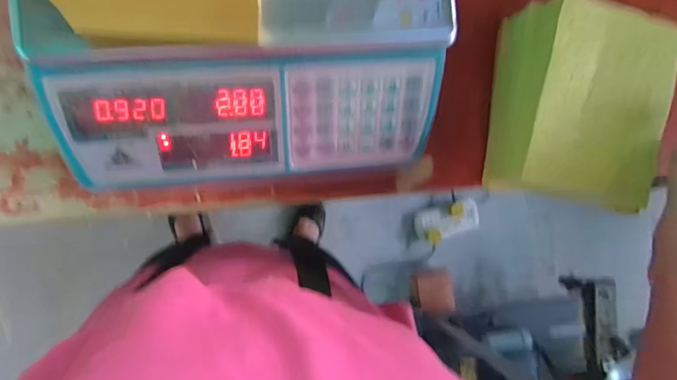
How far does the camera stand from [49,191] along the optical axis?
0.36 meters

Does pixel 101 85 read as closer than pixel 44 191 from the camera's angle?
Yes

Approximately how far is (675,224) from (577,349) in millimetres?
1163

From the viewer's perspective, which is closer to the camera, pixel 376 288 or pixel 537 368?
pixel 537 368

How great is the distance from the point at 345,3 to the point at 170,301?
22.9 centimetres

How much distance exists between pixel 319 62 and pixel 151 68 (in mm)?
120

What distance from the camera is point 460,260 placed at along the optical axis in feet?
4.63

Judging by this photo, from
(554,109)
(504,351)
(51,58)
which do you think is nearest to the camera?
(51,58)

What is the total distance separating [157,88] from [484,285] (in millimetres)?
1377

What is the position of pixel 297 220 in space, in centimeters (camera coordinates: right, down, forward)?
(-12.2, 8.9, 124.1)

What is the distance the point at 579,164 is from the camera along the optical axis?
352mm

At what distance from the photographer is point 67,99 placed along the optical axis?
0.964ft

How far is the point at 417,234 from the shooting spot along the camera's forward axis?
1340 millimetres

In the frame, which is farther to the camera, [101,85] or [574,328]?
[574,328]

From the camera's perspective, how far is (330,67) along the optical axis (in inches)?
12.53

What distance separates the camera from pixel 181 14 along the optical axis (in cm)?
25.2

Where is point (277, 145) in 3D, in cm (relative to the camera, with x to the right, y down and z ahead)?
(-5.0, -3.7, 34.6)

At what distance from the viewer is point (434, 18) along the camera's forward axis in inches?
12.15

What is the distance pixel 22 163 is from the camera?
1.154 feet

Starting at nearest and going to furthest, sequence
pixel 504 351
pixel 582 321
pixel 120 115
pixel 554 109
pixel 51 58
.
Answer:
1. pixel 51 58
2. pixel 120 115
3. pixel 554 109
4. pixel 504 351
5. pixel 582 321

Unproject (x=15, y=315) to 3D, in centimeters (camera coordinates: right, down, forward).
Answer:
(-87.1, 34.0, 111.7)

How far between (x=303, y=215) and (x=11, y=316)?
2.724 feet

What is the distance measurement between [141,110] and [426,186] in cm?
26.3
